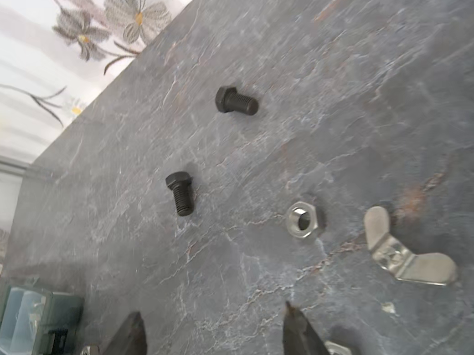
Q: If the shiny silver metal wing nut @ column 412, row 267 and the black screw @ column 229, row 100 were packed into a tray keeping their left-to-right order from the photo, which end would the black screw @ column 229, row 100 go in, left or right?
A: Left.
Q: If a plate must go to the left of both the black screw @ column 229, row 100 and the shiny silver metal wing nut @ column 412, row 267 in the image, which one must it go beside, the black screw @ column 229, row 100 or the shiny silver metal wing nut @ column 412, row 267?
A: The black screw.
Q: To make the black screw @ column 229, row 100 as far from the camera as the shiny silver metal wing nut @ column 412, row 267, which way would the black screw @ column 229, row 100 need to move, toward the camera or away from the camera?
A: Toward the camera.
